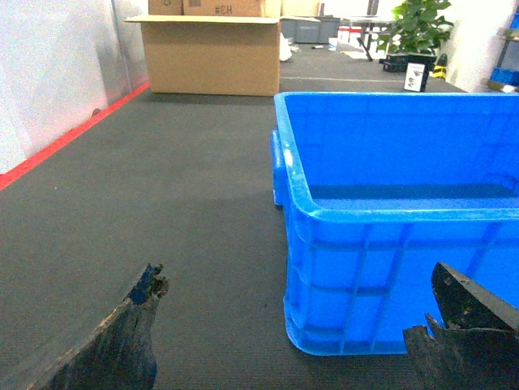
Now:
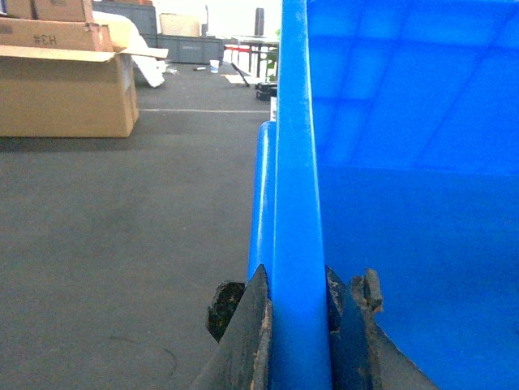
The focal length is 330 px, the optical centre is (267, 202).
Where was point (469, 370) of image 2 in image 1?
out of view
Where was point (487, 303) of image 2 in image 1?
out of view
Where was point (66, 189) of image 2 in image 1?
[243, 131]
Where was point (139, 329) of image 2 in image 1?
hidden
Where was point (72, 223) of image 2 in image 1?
[258, 153]
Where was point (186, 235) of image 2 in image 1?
hidden
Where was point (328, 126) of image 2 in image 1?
out of view
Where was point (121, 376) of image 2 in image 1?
hidden
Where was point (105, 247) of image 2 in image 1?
hidden
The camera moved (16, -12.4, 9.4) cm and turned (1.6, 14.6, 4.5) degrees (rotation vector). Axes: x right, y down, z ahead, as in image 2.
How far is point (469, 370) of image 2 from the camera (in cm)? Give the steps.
In image 1: out of view, so can't triangulate
Depth ≈ 22.4 cm
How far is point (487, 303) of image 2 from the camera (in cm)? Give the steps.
In image 1: out of view, so can't triangulate
Depth ≈ 25.6 cm
